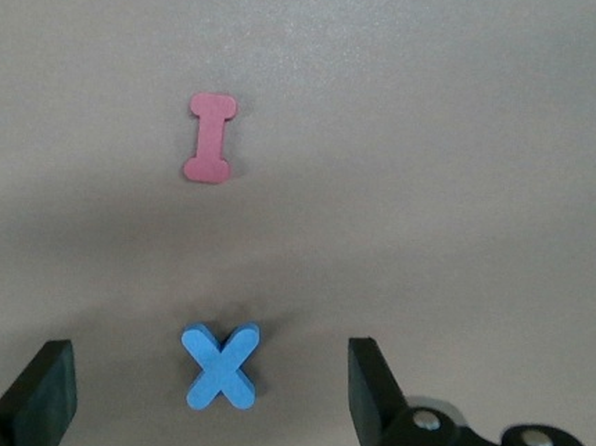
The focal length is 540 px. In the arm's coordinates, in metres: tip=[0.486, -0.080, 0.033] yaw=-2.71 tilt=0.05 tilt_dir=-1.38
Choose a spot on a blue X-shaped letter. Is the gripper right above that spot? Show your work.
Blue X-shaped letter: pixel (223, 377)
Where the gripper would land: (216, 307)
Gap right in the picture ≈ 0.003 m
Gap up in the picture ≈ -0.025 m
Picture right, in the arm's axes = (cos(yaw), sin(yaw)) = (cos(-2.71), sin(-2.71)) = (-0.908, -0.418)
Picture up, in the arm's axes = (-sin(yaw), cos(yaw)) = (0.418, -0.908)
Move = gap right × picture right + gap up × picture up = 0.003 × (-0.908, -0.418) + (-0.025) × (0.418, -0.908) = (-0.013, 0.021) m
New position = tip + move = (0.486, -0.080) + (-0.013, 0.021) = (0.473, -0.059) m
Length of the move = √((-0.013)² + 0.021²) = 0.025 m
Lined up (within 0.02 m)? 0.025 ≥ 0.02, so no
